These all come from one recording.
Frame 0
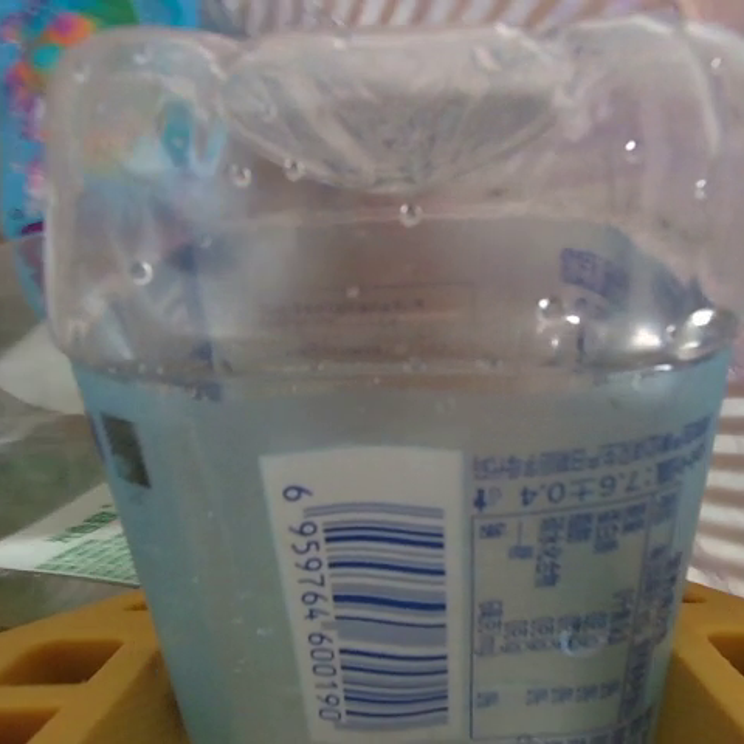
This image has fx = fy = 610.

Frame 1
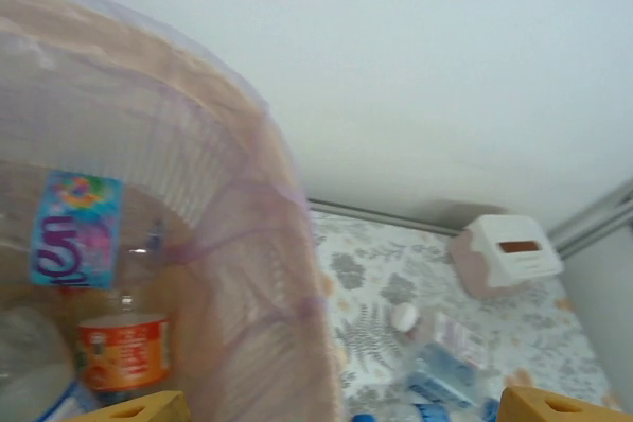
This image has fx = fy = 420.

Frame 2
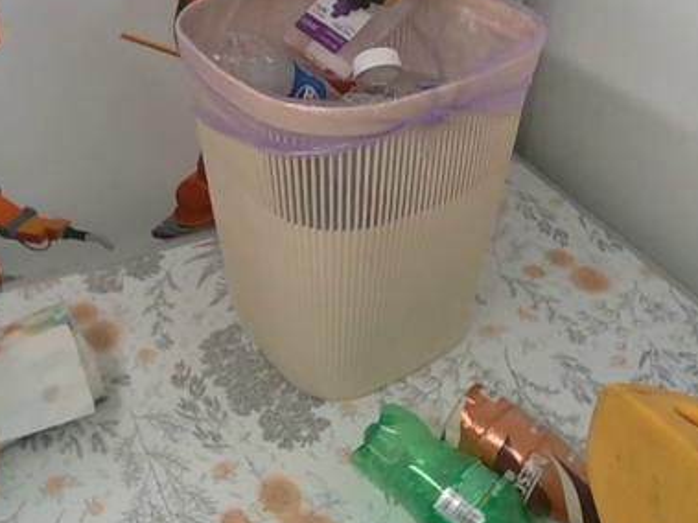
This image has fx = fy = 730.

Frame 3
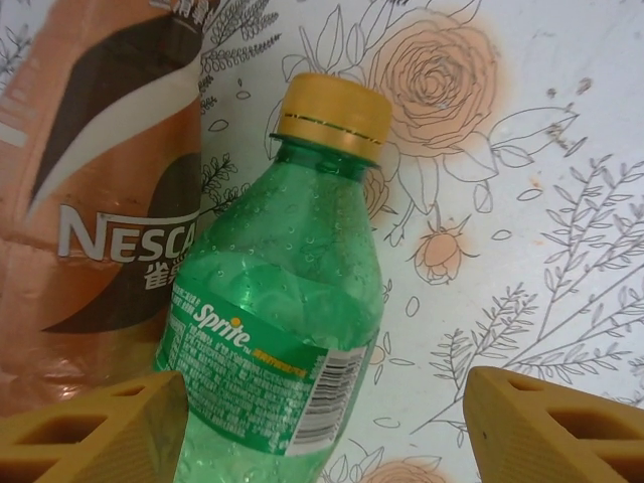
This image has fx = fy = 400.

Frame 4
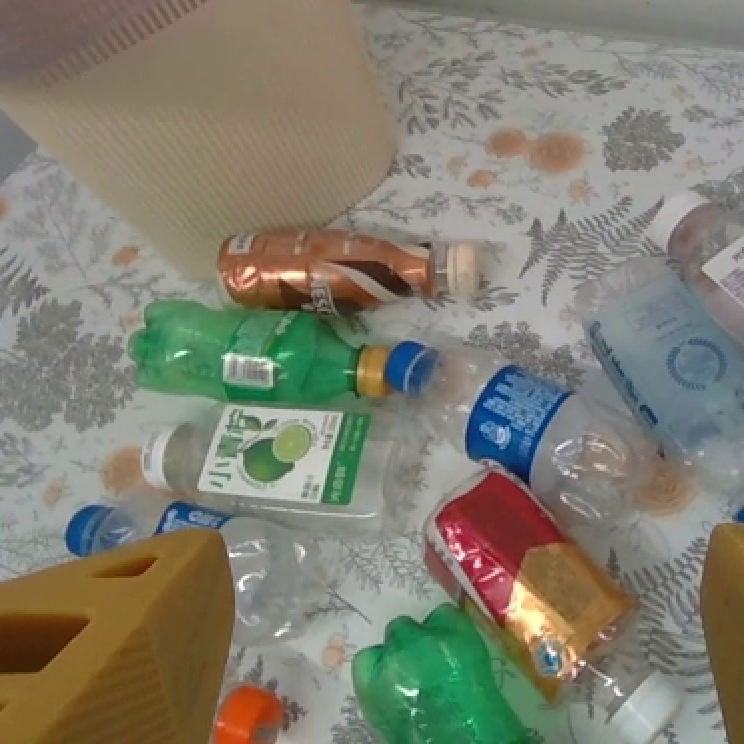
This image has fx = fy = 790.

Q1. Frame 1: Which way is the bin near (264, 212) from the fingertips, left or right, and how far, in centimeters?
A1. left: 3.7

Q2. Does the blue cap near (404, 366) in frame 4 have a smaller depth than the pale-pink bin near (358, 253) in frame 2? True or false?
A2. True

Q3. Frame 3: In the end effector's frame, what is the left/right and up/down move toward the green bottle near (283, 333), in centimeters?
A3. left: 1.0; up: 1.2

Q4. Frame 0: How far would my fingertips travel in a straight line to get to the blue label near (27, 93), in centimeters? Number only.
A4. 10.8

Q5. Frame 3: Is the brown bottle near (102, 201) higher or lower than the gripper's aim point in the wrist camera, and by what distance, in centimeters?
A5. up: 4.1

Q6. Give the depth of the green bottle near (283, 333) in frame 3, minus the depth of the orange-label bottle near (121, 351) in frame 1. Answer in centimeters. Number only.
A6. -17.7

